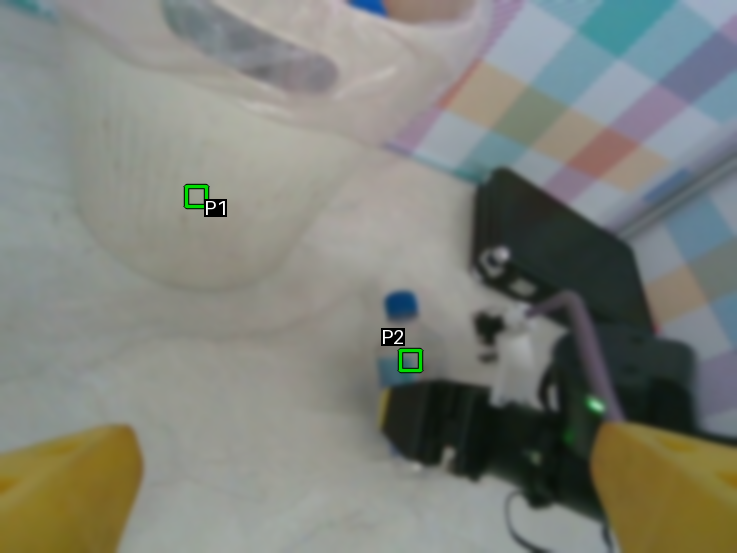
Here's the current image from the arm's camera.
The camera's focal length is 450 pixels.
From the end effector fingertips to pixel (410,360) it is 0.309 m.
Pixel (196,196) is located 0.254 m from the end effector's fingertips.
